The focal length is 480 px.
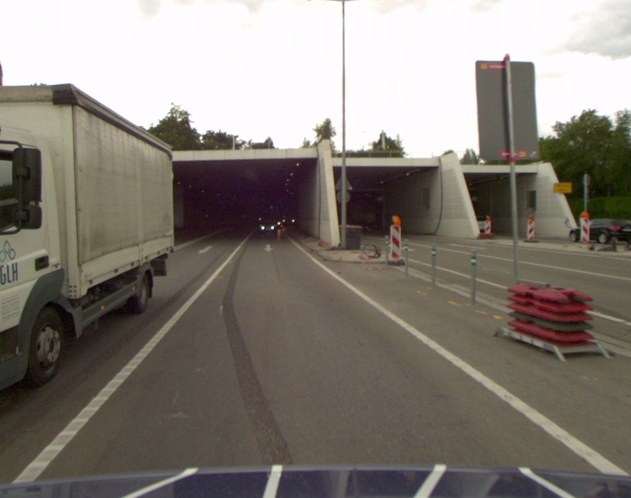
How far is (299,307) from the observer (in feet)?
30.3

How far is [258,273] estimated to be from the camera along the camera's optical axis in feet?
48.2

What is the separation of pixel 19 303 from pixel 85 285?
3.72 feet

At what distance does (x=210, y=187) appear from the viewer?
5904 centimetres

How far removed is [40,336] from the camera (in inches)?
180

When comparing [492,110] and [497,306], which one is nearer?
[492,110]

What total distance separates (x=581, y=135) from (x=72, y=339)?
179ft

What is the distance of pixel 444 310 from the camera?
8897 mm

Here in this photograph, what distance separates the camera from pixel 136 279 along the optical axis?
781cm

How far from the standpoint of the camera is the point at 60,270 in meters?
5.00

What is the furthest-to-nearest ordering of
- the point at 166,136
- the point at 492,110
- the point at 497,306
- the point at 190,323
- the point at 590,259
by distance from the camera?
the point at 166,136 → the point at 590,259 → the point at 497,306 → the point at 190,323 → the point at 492,110

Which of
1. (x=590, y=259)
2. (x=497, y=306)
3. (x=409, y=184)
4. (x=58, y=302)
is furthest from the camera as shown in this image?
(x=409, y=184)

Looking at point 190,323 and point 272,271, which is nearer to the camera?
point 190,323

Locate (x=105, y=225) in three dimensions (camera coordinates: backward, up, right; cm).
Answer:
(-588, 30, -267)

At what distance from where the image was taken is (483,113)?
605cm

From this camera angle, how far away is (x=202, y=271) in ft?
50.8

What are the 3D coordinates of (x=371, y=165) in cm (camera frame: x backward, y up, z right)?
(-3662, 639, 408)

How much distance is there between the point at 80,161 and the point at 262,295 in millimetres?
6040

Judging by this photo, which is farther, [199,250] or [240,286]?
[199,250]

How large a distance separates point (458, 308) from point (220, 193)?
6235 cm

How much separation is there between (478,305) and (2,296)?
7.42 m

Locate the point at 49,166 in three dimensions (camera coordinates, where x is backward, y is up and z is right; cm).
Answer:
(-487, 88, -284)

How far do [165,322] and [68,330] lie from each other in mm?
2757
